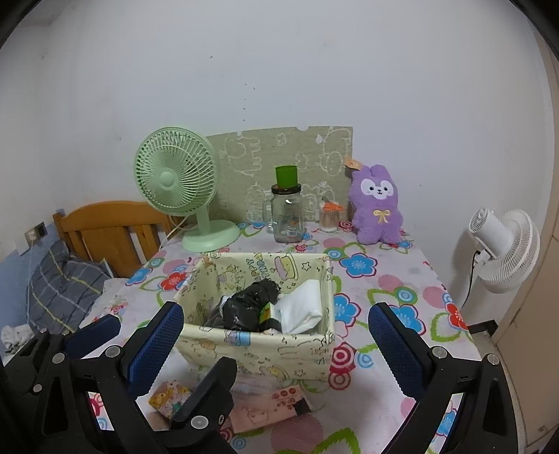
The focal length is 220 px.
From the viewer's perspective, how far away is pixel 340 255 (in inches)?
19.33

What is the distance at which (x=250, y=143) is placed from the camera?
61.1 cm

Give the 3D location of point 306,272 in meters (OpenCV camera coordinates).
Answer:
(0.041, 0.069, 0.329)

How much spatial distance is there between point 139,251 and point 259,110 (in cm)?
73.8

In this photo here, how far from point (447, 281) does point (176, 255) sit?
38.88 inches

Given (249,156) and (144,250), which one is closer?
(249,156)

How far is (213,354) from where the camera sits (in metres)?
0.219

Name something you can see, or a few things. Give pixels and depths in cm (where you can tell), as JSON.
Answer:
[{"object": "white fan", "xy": [502, 245]}, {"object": "white folded cloth", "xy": [302, 307], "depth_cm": 26.7}, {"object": "green desk fan", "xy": [179, 183], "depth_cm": 44.0}, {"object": "cream cartoon-print fabric basket", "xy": [255, 349], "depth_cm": 20.3}, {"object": "purple plush rabbit", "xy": [377, 205], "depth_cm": 51.2}]

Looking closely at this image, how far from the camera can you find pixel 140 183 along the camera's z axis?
461 millimetres

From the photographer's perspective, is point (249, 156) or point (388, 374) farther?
point (249, 156)

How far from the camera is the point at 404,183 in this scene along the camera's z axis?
59.4cm

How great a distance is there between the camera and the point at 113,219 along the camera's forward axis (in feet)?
2.431

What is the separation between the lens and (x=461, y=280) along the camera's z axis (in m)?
0.695

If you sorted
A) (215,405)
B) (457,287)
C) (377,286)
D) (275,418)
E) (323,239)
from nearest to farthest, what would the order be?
(215,405), (275,418), (377,286), (323,239), (457,287)

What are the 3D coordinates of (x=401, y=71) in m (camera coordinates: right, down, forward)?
(0.349, -0.450, 0.454)

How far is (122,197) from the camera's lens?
721 mm

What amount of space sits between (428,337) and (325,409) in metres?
0.192

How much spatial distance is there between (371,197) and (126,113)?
0.839 metres
